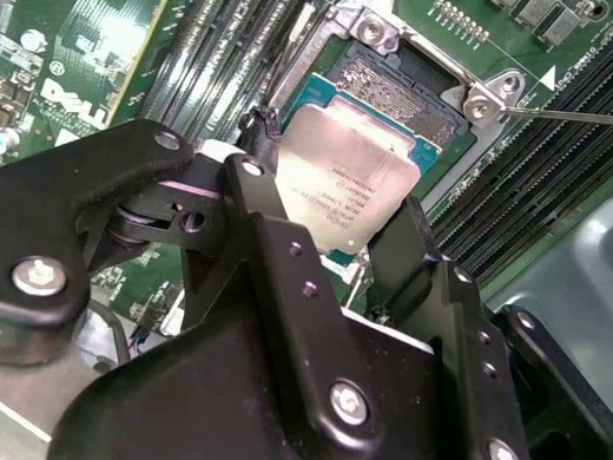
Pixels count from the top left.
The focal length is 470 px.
Operator: Which is the more faraway one, the spot at pixel column 529, row 388 or the spot at pixel column 555, row 64?
Robot: The spot at pixel column 555, row 64.
Operator: From where this photo was taken, how far away is the spot at pixel column 48, row 40? I need it in centimetres.
Robot: 16.3cm.
Operator: distance from camera to the spot at pixel column 381, row 203? I need it in centimetres.
Robot: 15.1cm.
Operator: Report the depth value at the spot at pixel column 529, row 376. I need it in centimetres.
Robot: 10.9cm.
Operator: Assess if the spot at pixel column 271, row 313 is at a larger distance from the camera than the spot at pixel column 383, row 119. True or false?
Robot: False.
Operator: Say how far the spot at pixel column 529, row 376 is from the spot at pixel column 271, row 313. I need it in centimetres.
Robot: 6.9cm.
Operator: Distance between the spot at pixel column 381, row 203 and the spot at pixel column 555, row 64 please
I need it in centimetres.
Robot: 7.8cm.
Operator: What is the direct line distance between the spot at pixel column 48, row 40 and the spot at pixel column 529, row 388? I need it in centimetres.
Robot: 18.7cm.
